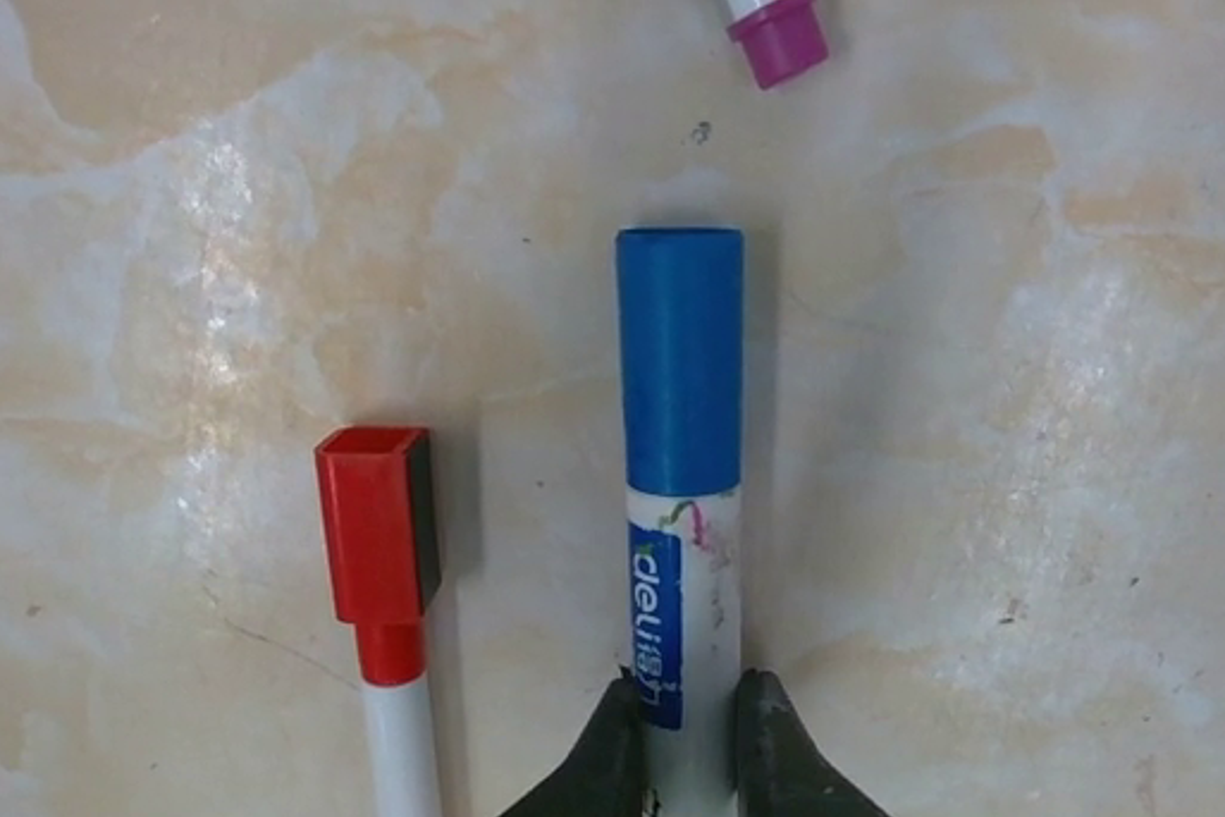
> The length of the small blue pen cap at (679, 263) is what, in inches? Number only.
1.2
> Verify: width of the small blue pen cap at (679, 263) > 1.2 inches? Write 1 for yes and 0 for no.
0
> Where along the depth axis is the small blue pen cap at (679, 263), counting from the camera, in inches? Number only.
4.5
